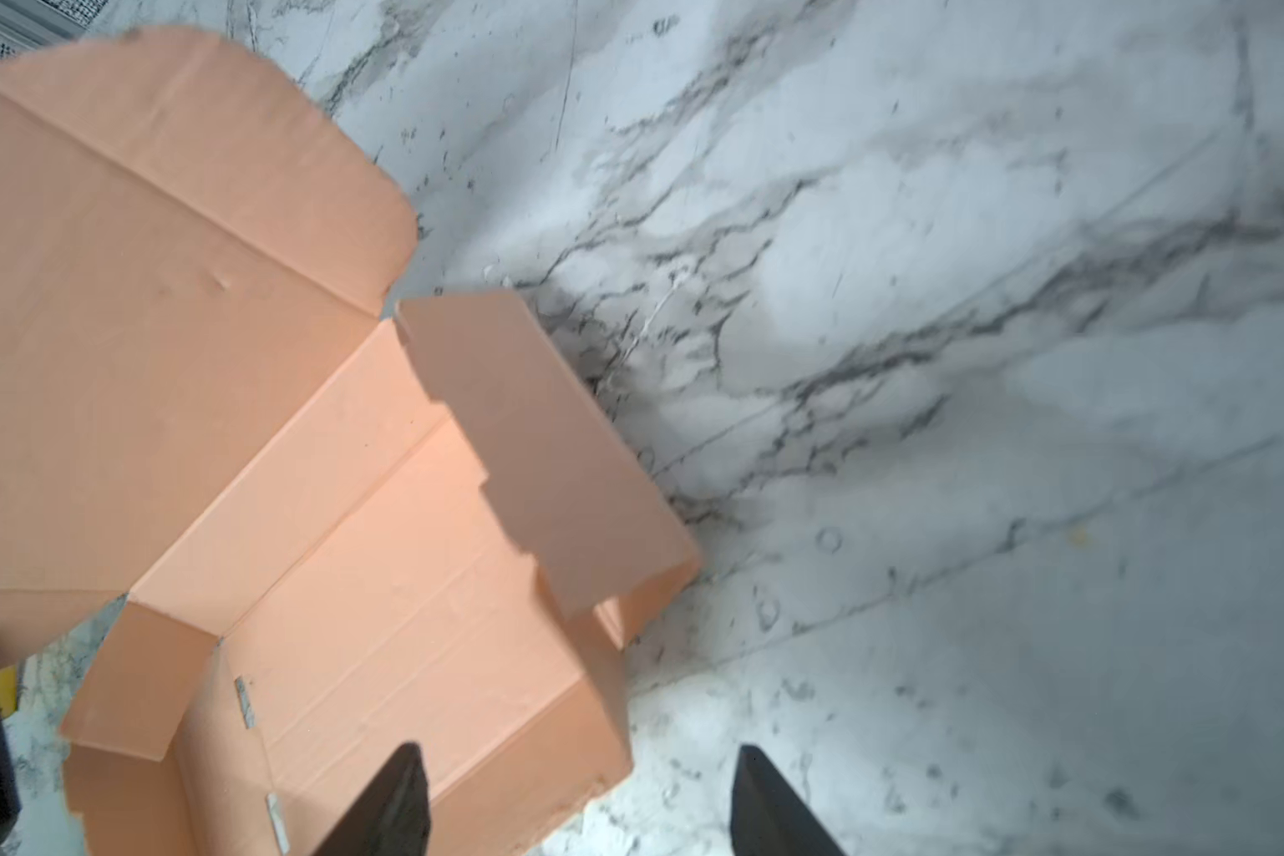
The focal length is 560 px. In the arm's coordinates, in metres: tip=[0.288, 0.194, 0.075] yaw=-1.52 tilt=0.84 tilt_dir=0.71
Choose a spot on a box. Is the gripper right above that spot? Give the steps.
Box: pixel (117, 397)
Spot straight below the gripper: (728, 706)
Error right in the picture ~ -0.130 m
Error up in the picture ~ 0.075 m
Picture right, in the arm's axes = (cos(yaw), sin(yaw)) = (cos(-1.52), sin(-1.52)) = (0.051, -0.999)
Picture up, in the arm's axes = (-sin(yaw), cos(yaw)) = (0.999, 0.051)
Move = error right * picture right + error up * picture up = -0.130 * (0.051, -0.999) + 0.075 * (0.999, 0.051) = (0.068, 0.134) m
New position = tip + move = (0.288, 0.194) + (0.068, 0.134) = (0.356, 0.328) m
Distance to move = sqrt(0.068**2 + 0.134**2) = 0.150 m
Lined up (within 0.02 m)? 0.150 >= 0.02, so no
